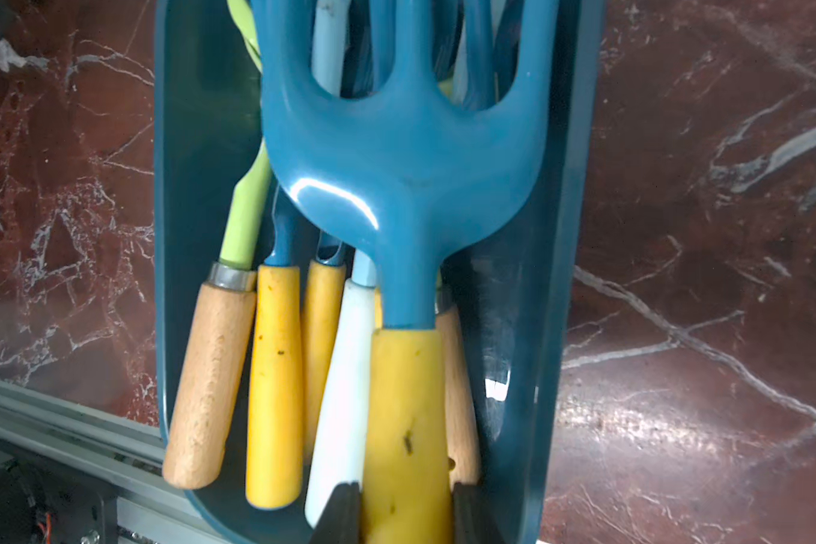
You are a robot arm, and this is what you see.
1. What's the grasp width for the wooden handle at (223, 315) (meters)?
0.023 m
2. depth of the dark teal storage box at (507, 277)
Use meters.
0.183 m
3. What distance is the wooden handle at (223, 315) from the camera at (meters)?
0.166 m
